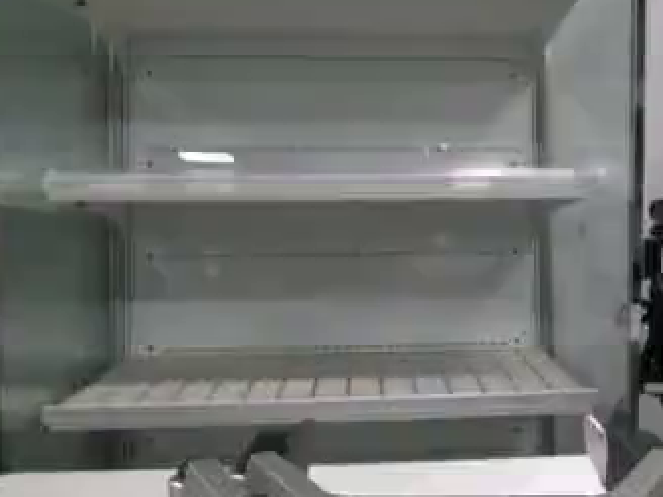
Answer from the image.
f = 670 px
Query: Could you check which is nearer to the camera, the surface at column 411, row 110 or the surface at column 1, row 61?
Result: The surface at column 1, row 61.
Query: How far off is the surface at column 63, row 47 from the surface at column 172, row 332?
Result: Approximately 0.6 meters.
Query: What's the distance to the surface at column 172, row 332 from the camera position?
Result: Approximately 1.5 meters.
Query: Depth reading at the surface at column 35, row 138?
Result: Approximately 1.1 meters.
